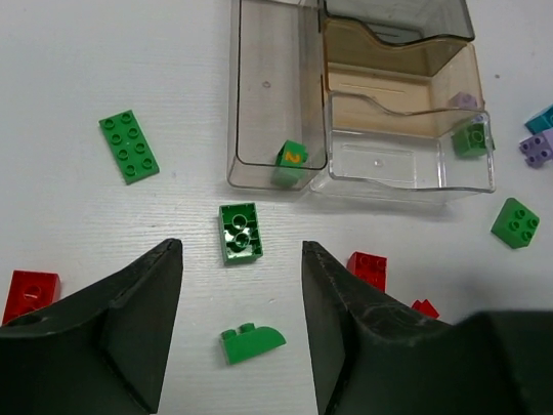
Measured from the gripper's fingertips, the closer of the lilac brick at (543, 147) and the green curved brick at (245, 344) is the green curved brick.
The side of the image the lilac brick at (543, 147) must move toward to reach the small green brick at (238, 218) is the left.
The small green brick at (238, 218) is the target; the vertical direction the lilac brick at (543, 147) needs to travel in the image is down.
